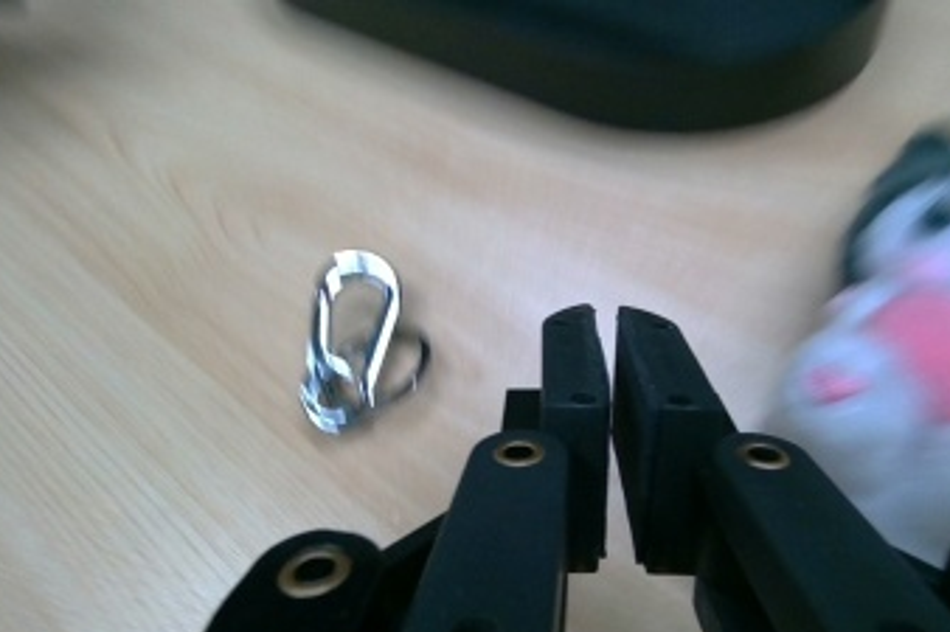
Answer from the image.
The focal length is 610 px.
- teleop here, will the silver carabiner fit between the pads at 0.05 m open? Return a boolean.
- True
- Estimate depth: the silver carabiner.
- 0.165 m
